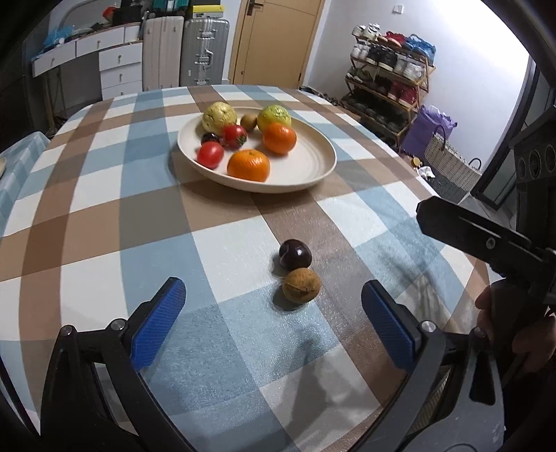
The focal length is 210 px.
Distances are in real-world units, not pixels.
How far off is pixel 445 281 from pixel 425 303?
0.07m

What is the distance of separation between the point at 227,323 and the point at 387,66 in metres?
2.03

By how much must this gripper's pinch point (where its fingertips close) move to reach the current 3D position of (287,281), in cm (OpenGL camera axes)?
(1.2, -1.4, -2.9)

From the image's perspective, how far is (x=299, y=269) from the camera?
0.16 metres

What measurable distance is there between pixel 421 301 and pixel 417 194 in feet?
0.79

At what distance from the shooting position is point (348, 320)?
0.552 ft

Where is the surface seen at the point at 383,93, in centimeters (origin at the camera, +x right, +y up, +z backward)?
(98.9, 110.6, -147.5)

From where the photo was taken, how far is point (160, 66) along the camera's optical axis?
1458mm

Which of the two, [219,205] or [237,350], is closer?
[237,350]

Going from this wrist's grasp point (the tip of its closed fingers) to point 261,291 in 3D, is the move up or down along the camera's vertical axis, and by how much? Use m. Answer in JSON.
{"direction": "down", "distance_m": 0.027}

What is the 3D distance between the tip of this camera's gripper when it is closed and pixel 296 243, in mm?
59

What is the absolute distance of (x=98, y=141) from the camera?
27.0 centimetres

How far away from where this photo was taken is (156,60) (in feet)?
4.55

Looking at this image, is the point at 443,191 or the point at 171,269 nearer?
the point at 171,269

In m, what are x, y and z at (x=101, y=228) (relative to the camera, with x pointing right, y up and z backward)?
(-0.180, -0.011, -0.172)

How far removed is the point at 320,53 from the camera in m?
2.35

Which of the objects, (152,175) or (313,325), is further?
(152,175)

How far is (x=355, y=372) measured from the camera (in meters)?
0.13

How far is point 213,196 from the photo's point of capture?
23.6cm

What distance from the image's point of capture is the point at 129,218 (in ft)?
0.62

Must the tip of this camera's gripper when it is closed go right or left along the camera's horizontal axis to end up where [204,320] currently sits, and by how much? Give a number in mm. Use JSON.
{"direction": "left", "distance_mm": 52}

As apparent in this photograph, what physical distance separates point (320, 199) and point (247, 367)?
8.30 inches

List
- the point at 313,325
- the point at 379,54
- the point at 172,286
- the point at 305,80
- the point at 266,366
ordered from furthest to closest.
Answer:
1. the point at 305,80
2. the point at 379,54
3. the point at 313,325
4. the point at 266,366
5. the point at 172,286

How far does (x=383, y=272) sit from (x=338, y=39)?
10.120 feet

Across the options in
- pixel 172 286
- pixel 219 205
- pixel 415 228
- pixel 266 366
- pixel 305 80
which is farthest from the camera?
pixel 305 80

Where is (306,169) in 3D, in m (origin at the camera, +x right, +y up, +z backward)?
(0.049, 0.071, -0.302)

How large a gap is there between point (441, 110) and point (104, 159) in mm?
2183
